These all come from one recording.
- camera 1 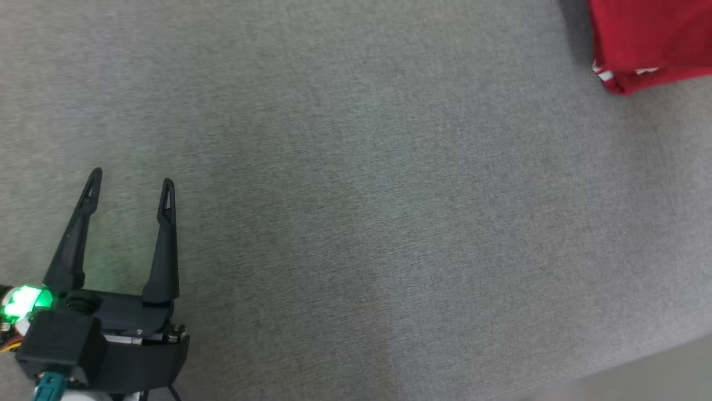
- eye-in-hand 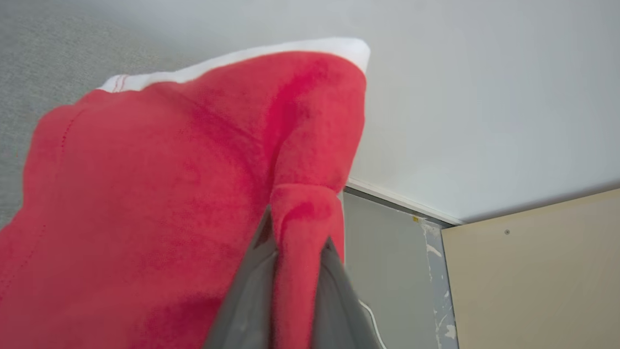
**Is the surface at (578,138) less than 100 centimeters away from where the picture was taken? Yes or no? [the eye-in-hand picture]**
Yes.

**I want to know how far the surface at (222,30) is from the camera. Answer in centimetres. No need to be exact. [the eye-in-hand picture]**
35 centimeters.

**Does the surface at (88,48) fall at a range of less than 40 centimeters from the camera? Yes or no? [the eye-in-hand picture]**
Yes.

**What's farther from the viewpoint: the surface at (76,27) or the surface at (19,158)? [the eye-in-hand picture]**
The surface at (76,27).

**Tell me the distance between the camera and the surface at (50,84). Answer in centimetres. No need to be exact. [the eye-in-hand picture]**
18 centimeters.

